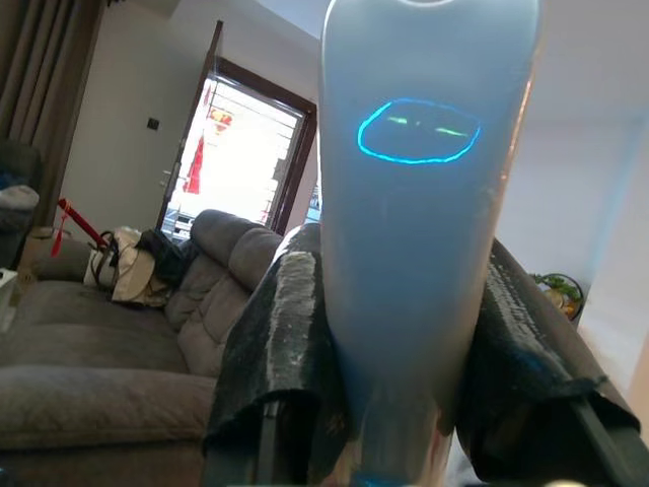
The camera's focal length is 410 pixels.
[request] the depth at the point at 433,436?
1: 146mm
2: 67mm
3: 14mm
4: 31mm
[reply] 2
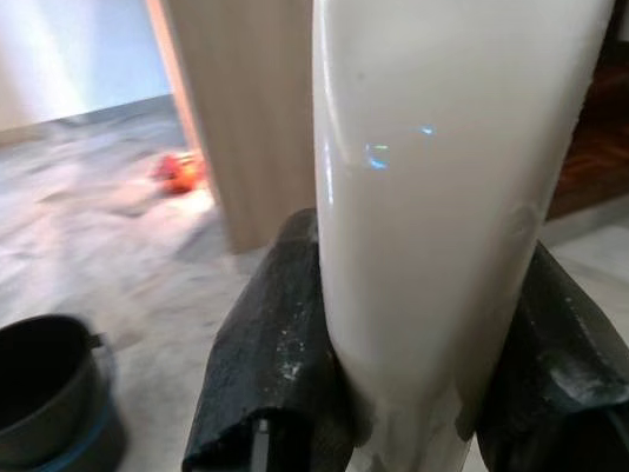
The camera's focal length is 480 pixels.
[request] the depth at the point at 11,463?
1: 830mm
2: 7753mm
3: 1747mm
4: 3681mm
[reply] 1
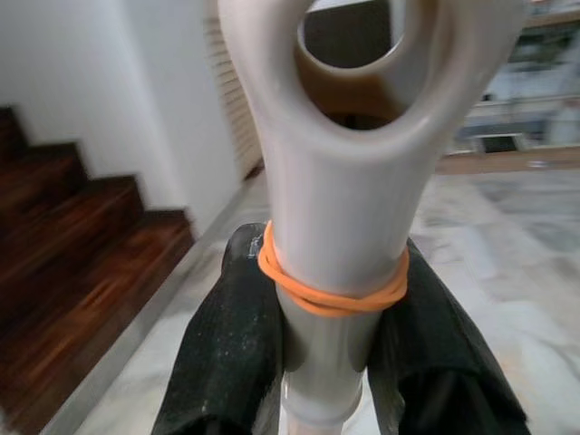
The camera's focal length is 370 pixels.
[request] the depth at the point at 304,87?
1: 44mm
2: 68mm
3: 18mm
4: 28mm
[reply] 2
